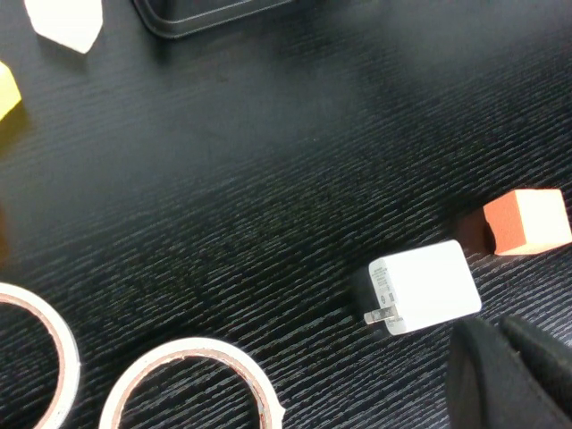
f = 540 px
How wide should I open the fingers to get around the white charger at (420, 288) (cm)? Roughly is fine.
5 centimetres.

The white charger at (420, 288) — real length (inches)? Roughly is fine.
3 inches.

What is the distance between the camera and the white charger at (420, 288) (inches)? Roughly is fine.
13 inches.

